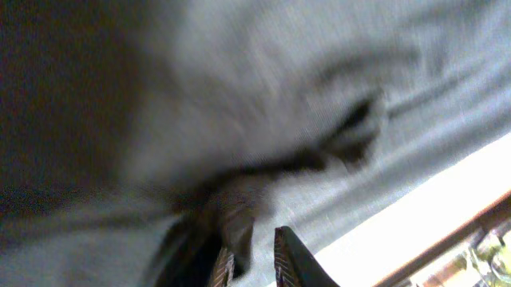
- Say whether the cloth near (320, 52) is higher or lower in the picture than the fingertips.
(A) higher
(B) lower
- A
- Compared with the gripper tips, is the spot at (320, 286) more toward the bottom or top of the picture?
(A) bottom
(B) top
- A
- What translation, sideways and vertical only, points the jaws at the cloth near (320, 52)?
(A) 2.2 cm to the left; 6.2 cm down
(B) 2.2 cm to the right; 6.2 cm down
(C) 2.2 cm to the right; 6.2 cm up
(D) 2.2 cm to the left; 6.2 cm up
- C
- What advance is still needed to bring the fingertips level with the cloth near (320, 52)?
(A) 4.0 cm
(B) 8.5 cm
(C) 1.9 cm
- C
